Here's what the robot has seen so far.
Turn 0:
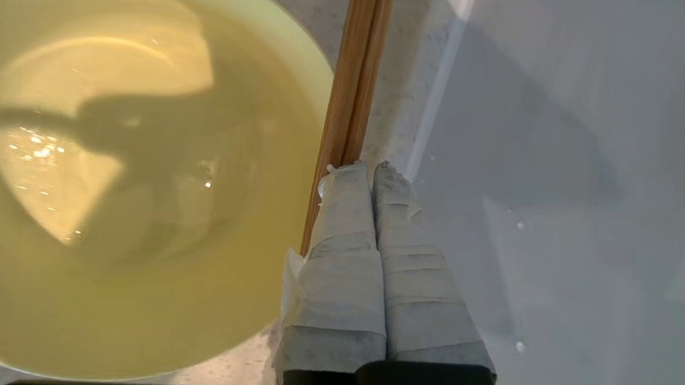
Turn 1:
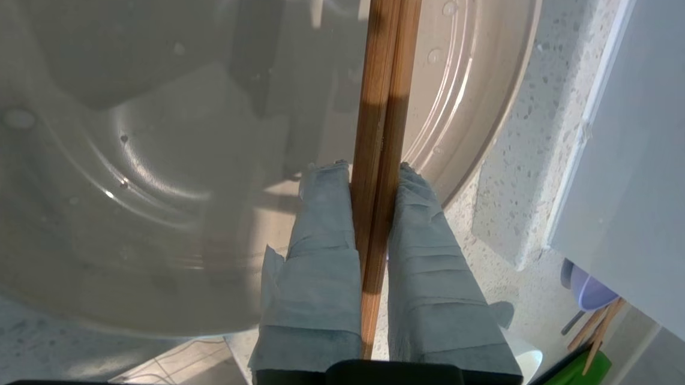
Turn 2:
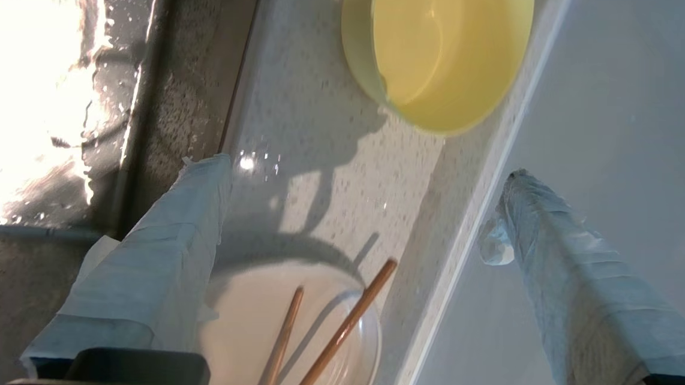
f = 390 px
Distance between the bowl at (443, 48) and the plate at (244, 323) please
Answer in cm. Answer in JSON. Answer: {"answer_cm": 22.5}
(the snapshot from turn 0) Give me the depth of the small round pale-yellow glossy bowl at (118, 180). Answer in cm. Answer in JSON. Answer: {"answer_cm": 13.7}
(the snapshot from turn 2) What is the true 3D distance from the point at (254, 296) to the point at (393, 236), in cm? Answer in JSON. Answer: {"answer_cm": 11.1}
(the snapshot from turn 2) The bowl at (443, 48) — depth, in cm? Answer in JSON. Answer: {"answer_cm": 25.9}
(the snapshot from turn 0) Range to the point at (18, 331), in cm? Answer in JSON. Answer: {"answer_cm": 10.5}
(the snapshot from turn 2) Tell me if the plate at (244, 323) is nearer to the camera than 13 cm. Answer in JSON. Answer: {"answer": false}
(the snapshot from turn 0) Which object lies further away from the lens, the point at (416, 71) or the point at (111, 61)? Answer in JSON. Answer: {"answer": "point at (416, 71)"}
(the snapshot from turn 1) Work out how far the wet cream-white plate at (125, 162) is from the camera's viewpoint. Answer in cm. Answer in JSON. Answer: {"answer_cm": 13.2}
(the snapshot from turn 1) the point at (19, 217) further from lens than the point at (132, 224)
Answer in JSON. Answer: {"answer": false}
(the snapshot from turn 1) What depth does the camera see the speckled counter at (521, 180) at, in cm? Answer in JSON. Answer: {"answer_cm": 21.9}
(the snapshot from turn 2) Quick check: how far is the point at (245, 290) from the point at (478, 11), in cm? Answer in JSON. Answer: {"answer_cm": 23.1}
